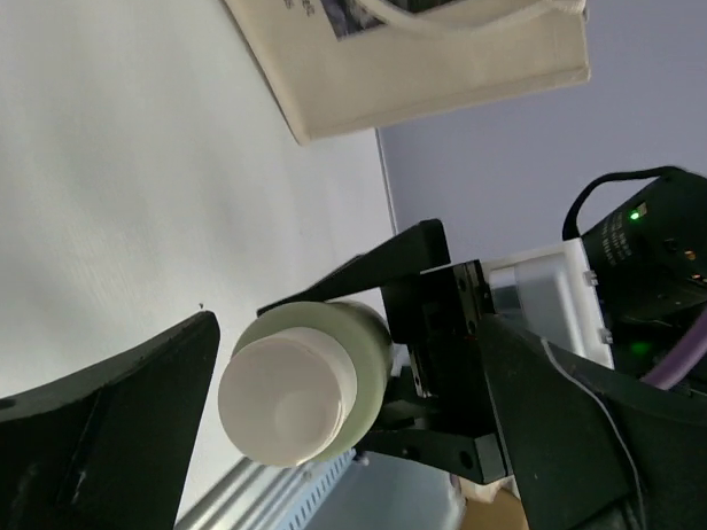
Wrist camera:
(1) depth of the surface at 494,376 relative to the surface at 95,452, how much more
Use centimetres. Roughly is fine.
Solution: 6
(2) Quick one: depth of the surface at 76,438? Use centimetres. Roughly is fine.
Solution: 7
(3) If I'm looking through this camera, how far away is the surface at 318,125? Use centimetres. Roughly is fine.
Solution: 52
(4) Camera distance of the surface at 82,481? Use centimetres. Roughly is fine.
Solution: 7
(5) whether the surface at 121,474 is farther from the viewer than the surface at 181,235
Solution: No
